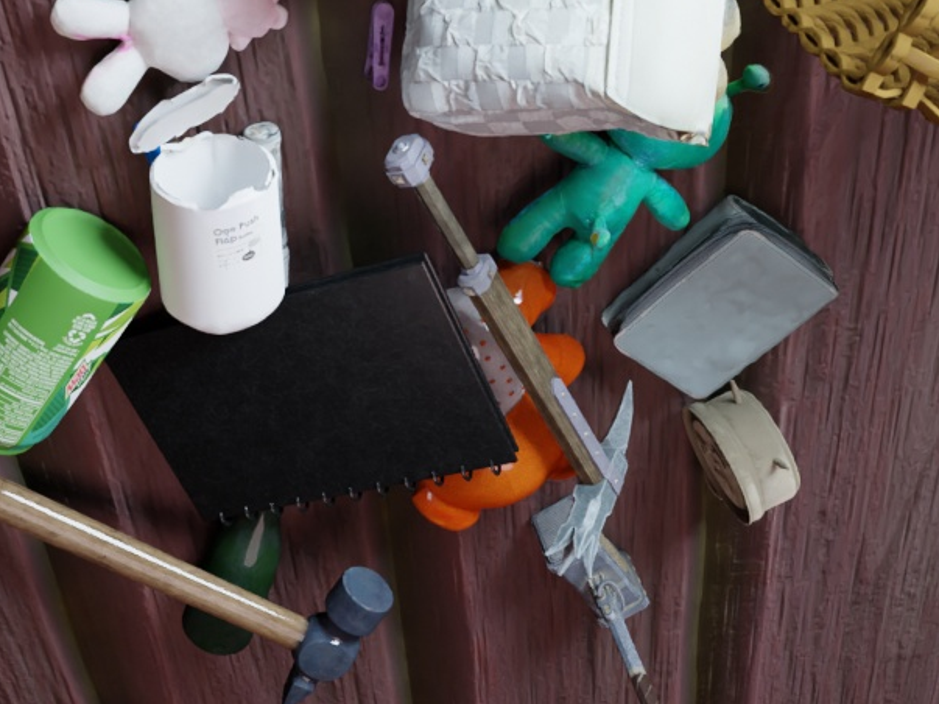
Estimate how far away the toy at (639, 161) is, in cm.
86.8
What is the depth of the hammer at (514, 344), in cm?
87.7
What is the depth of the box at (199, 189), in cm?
83.1
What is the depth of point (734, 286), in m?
0.935
